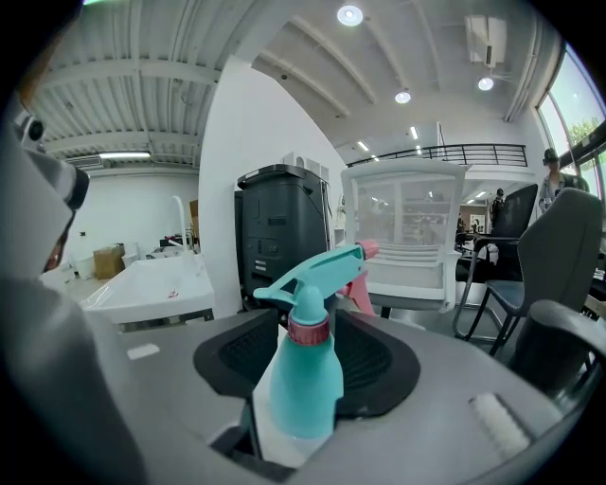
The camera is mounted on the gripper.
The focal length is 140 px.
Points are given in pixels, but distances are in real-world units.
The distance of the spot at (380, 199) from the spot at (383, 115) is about 5.95 metres.
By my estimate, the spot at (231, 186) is 0.93 metres from the camera.
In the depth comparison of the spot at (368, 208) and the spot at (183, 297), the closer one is the spot at (183, 297).
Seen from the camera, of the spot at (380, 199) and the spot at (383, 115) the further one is the spot at (383, 115).
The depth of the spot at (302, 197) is 0.80 metres.
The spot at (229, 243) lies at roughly 0.96 metres from the camera.
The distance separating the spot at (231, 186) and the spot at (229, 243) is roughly 0.42 metres.
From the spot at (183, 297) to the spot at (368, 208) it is 0.67 metres.
